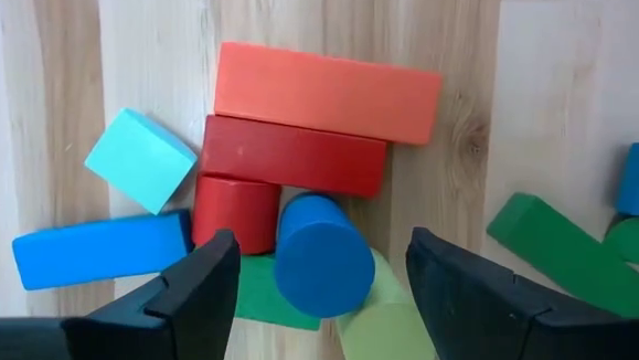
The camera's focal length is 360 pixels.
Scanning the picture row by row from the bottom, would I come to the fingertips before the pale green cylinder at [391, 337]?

No.

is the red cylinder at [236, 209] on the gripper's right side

no

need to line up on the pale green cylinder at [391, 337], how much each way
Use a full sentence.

Depth aside, aligning with the pale green cylinder at [391, 337] needs a move of 2.2 centimeters to the right and 2.6 centimeters down.

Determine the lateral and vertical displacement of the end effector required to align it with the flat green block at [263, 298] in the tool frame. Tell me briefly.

Go 2.1 centimeters to the left and 4.3 centimeters down.

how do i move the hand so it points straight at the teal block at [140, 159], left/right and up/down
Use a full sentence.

The lateral and vertical move bringing the gripper in line with the teal block at [140, 159] is 7.0 centimeters to the left and 1.6 centimeters up.

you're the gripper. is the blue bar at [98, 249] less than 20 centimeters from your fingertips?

yes

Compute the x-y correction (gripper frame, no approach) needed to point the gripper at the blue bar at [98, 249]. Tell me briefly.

It's 9.3 centimeters to the left and 2.3 centimeters down.

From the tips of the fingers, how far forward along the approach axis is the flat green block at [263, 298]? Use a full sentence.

The axial distance from the jaws to the flat green block at [263, 298] is 3.2 centimeters.

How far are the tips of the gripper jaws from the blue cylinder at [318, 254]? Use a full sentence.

The straight-line distance between the gripper tips and the blue cylinder at [318, 254] is 0.3 centimeters.

